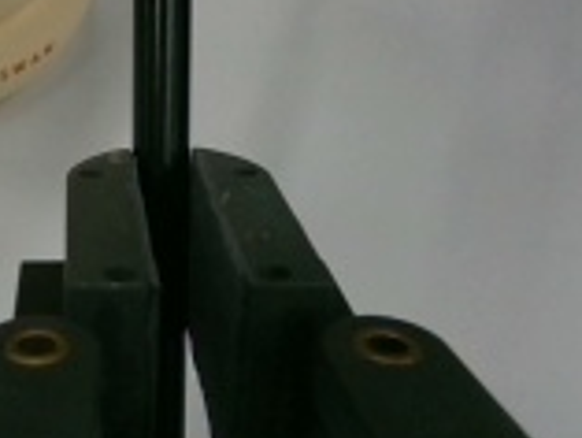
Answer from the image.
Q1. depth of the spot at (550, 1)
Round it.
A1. 28 centimetres

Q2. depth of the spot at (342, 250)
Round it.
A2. 22 centimetres

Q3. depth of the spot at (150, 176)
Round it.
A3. 9 centimetres

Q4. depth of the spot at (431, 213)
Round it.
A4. 23 centimetres

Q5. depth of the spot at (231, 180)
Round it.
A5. 9 centimetres

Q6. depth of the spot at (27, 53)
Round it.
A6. 19 centimetres

